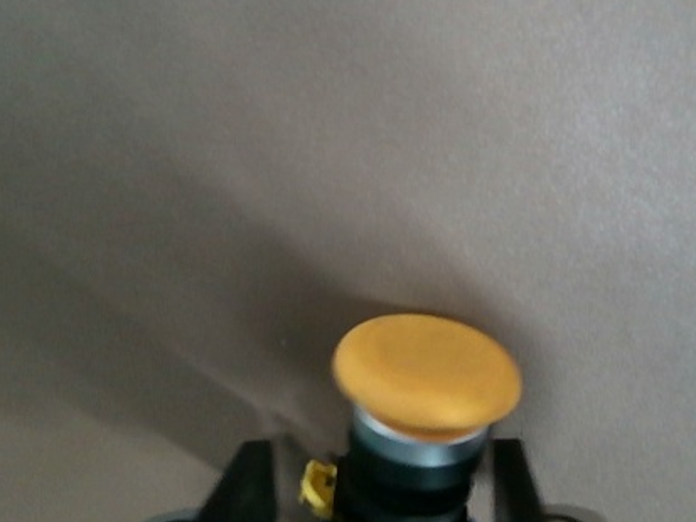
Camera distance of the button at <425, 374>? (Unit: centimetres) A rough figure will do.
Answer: 13 cm.
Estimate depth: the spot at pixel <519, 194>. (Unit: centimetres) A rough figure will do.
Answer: 15 cm.
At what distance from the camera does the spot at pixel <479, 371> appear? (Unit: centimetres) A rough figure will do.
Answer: 13 cm.
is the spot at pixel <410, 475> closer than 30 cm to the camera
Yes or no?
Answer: Yes.
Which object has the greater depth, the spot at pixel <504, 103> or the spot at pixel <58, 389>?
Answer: The spot at pixel <58, 389>.
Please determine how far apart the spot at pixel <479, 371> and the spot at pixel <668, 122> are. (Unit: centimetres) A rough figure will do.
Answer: 7 cm.
